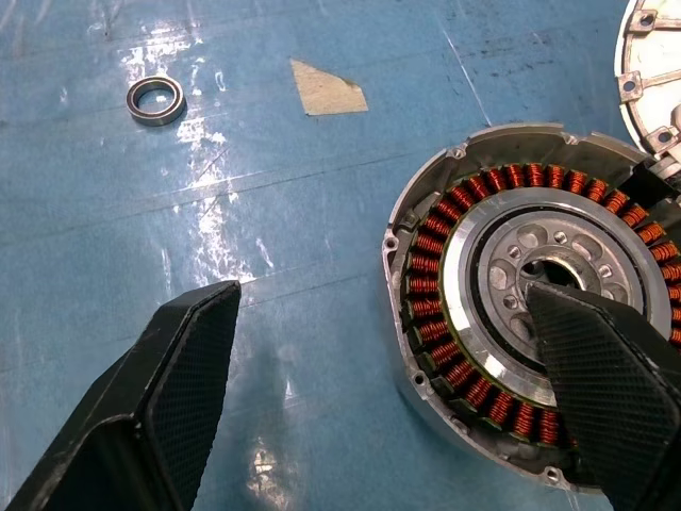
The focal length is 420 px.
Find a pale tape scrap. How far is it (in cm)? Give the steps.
Location: (328, 87)
Opposite edges: (297, 88), (355, 84)
Span in the image = sqrt((355 - 297)^2 + (88 - 84)^2) = 58 px
Physical span ≈ 2.4 cm
Distance = focal length * physical span / span in the image = 420 * 2.4 / 58 = 17.4 cm
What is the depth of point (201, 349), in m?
0.075
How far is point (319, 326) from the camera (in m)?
0.133
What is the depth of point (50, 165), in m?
0.147
